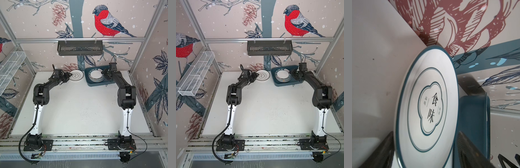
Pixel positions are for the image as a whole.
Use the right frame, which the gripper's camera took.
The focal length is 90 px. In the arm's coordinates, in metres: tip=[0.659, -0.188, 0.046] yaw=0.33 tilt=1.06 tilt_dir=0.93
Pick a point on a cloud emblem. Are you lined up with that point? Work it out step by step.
Cloud emblem: pixel (427, 87)
Spot straight below the gripper: (409, 131)
Offset right in the picture ≈ 0.037 m
Offset up in the picture ≈ 0.046 m
Picture right, in the arm's axes = (cos(yaw), sin(yaw)) = (cos(0.33), sin(0.33)) = (0.946, 0.324)
Picture up, in the arm's axes = (-sin(yaw), cos(yaw)) = (-0.324, 0.946)
Move = offset right * picture right + offset up * picture up = 0.037 * (0.946, 0.324) + 0.046 * (-0.324, 0.946) = (0.020, 0.056) m
Goal = tip + move = (0.659, -0.188) + (0.020, 0.056) = (0.679, -0.132) m
Distance to move = sqrt(0.020^2 + 0.056^2) = 0.059 m
Lined up (within 0.02 m)? 0.059 >= 0.02, so no
